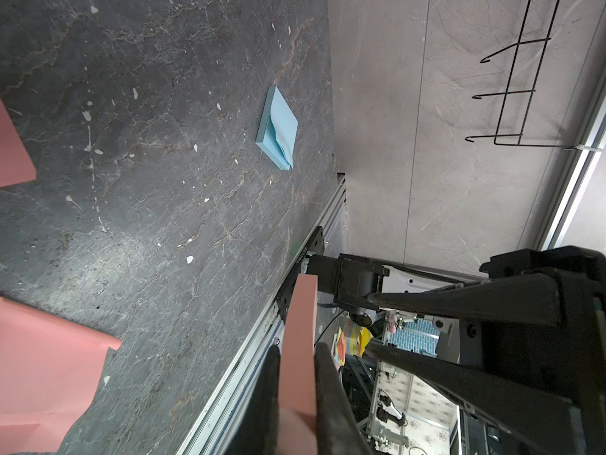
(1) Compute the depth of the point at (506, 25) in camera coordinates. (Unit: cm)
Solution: ~43.7 centimetres
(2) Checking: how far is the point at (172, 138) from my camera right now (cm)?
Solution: ~20.4 centimetres
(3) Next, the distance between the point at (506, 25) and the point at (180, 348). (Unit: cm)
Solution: ~66.9 centimetres
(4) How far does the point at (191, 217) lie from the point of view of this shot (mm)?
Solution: ~231 millimetres
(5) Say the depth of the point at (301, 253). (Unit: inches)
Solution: ~19.1 inches
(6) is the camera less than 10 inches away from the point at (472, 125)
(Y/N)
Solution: N
